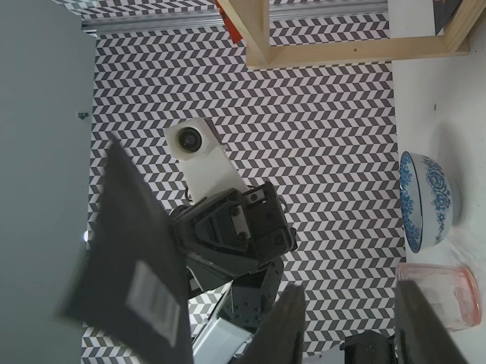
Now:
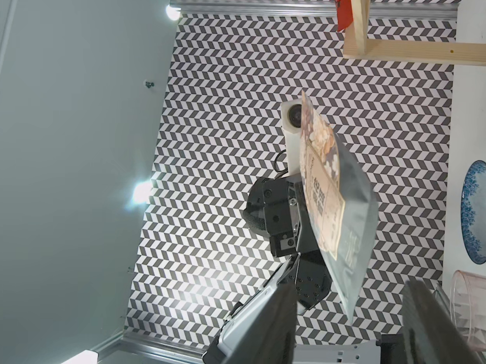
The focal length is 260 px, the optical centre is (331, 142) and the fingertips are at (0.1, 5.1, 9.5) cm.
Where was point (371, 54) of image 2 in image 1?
[275, 62]
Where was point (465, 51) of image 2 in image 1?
[369, 48]
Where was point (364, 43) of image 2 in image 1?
[263, 53]
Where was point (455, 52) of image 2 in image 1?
[358, 50]
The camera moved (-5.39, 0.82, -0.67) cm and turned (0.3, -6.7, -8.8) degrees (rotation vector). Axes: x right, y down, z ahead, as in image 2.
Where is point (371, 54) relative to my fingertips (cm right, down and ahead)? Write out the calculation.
In image 1: (275, 62)
Lens distortion: small
Corrected for the turn = (275, 62) rotated by (-0.3, 6.7, 8.8) degrees = (319, 60)
Shift in x = 319 − 371 = -52 px
Pixels from centre = 319 − 331 = -12 px
Depth = (focal length × move right − pixels from centre × move ahead) ÷ shift = (260 × (-5.39) − (-12) × (-0.67)) ÷ (-52) = (-1401.4 − 8.04) ÷ (-52) = -1409.44 ÷ (-52) = 27.1 cm
Right of the camera ≈ 4.1 cm
Down from the camera ≈ -8.5 cm
From the fingertips = (right, down, depth) − fingertips = (4.1, -8.5, 27.1) − (0.1, 5.1, 9.5) = (4.0, -13.6, 17.6) cm
Is that point where the fingertips would close? no
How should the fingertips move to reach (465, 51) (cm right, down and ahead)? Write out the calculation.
In image 1: (369, 48)
Lens distortion: small
Corrected for the turn = (369, 48) rotated by (-0.3, 6.7, 8.8) degrees = (415, 56)
Shift in x = 415 − 465 = -50 px
Pixels from centre = 415 − 331 = 84 px
Depth = (focal length × move right − pixels from centre × move ahead) ÷ shift = (260 × (-5.39) − 84 × (-0.67)) ÷ (-50) = (-1401.4 − (-56.28)) ÷ (-50) = -1345.12 ÷ (-50) = 26.9 cm
Right of the camera ≈ 13.8 cm
Down from the camera ≈ -8.8 cm
From the fingertips = (right, down, depth) − fingertips = (13.8, -8.8, 26.9) − (0.1, 5.1, 9.5) = (13.7, -13.9, 17.4) cm
Is that point where the fingertips would close? no
